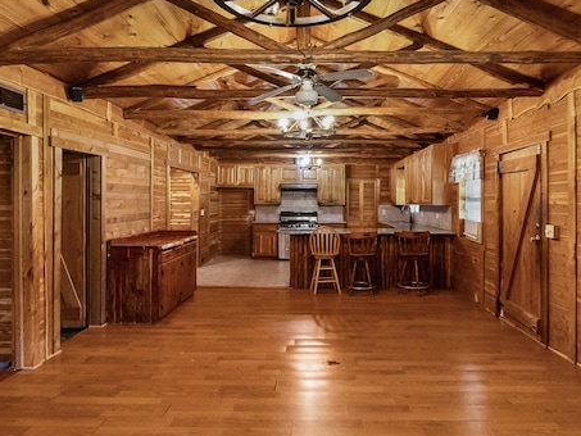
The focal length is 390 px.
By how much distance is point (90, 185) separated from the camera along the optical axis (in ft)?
14.2

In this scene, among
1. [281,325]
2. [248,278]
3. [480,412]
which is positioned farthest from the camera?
[248,278]

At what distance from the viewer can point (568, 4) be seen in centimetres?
252

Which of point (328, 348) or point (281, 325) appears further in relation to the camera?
point (281, 325)

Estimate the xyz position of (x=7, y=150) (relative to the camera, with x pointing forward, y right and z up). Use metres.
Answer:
(3.43, -2.44, 0.58)

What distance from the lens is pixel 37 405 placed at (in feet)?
9.10

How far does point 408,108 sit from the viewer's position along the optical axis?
4816mm

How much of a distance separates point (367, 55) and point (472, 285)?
3750 mm

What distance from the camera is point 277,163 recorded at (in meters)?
9.16

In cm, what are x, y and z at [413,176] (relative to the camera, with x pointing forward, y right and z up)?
(748, 242, 82)

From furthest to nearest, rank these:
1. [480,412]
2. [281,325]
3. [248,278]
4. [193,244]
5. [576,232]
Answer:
[248,278], [193,244], [281,325], [576,232], [480,412]

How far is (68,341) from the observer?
4.01 m

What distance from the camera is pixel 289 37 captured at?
4.11m

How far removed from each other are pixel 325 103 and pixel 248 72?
1667 mm

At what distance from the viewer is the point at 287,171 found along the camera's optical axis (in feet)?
29.8

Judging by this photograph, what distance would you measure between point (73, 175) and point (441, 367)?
4162 millimetres

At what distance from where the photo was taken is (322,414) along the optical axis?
2.56 meters

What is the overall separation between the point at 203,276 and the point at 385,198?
4.86 m

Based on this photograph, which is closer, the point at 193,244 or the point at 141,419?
the point at 141,419

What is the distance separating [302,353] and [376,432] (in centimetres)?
128

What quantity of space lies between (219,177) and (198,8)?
647 cm

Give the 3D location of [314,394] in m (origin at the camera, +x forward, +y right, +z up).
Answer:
(2.82, 0.18, -1.27)

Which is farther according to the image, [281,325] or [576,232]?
[281,325]
